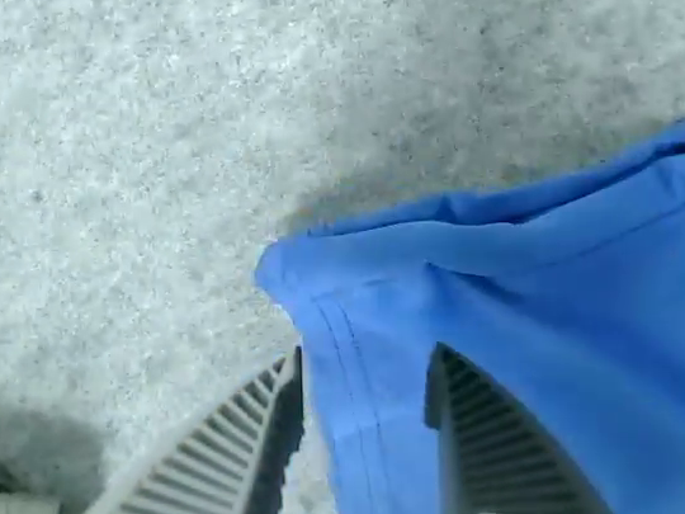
Looking through the camera, the point at (664, 198) is about 8.0in away.
Looking through the camera, the point at (421, 310) is about 7.8in away.
Looking through the camera, the point at (300, 75) is about 8.6in away.
Looking through the camera, the point at (72, 501) is about 9.8in away.
Looking through the camera, the point at (437, 57) is about 8.4in away.
Looking through the camera, the point at (406, 231) is about 8.2in away.
The distance from the camera to the point at (22, 362) comes out to 9.5in.
